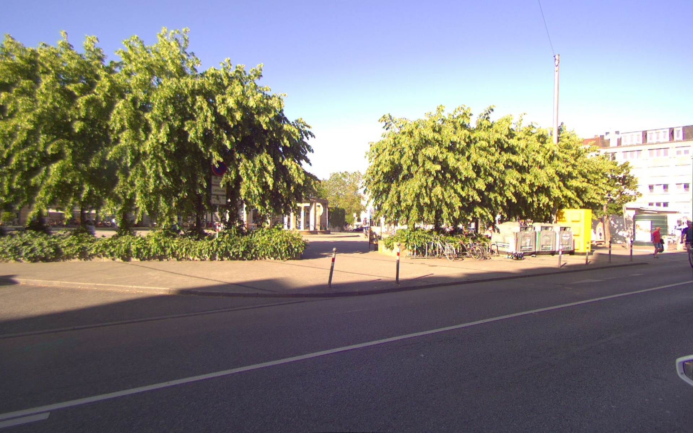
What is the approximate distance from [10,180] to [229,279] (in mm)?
8167

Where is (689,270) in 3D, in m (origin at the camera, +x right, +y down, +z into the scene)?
(11.72, 1.70, 12.24)

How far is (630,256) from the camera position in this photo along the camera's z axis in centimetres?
1775

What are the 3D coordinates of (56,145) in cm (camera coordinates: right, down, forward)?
(-942, -226, 1145)

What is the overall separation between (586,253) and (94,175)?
22.0m

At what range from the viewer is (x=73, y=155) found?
1155 centimetres

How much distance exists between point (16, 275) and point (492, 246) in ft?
57.2

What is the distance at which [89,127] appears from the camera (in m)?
11.9

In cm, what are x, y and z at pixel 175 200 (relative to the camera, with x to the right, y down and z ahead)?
(-658, -70, 1345)

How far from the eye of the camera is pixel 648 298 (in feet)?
23.8

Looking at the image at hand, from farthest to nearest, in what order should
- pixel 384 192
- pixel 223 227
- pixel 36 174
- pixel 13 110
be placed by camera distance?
pixel 384 192
pixel 223 227
pixel 36 174
pixel 13 110

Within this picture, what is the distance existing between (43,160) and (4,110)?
1699mm

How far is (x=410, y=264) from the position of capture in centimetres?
1297

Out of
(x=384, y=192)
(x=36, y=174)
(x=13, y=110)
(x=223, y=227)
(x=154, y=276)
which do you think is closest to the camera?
(x=154, y=276)

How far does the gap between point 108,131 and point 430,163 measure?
12.1 meters

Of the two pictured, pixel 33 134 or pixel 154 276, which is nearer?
pixel 154 276

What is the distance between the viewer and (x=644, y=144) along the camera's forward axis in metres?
65.7

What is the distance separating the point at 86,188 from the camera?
12.6 meters

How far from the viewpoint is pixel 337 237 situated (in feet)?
87.9

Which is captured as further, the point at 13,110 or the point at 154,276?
the point at 13,110

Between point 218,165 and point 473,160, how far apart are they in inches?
452

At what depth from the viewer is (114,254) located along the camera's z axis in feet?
41.5

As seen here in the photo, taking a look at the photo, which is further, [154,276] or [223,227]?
[223,227]
